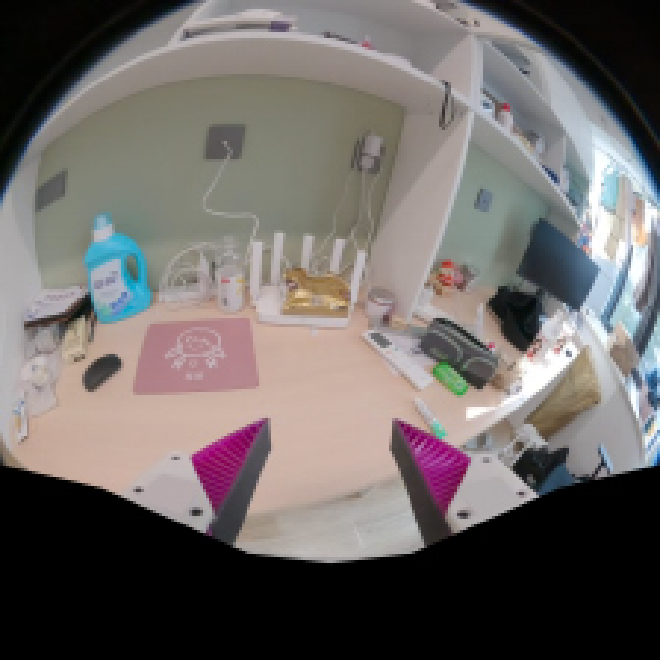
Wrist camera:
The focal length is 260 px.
**Question:** Pixel <469, 275> or pixel <119, 251>: which one is nearer the camera? Answer in JSON.
**Answer:** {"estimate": "pixel <119, 251>"}

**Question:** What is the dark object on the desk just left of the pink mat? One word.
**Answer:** Mouse

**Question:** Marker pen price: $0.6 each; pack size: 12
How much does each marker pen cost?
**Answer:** Each marker pen costs $0.6.

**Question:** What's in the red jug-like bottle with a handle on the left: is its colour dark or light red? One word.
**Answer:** Blue

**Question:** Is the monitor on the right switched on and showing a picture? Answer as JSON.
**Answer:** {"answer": "no"}

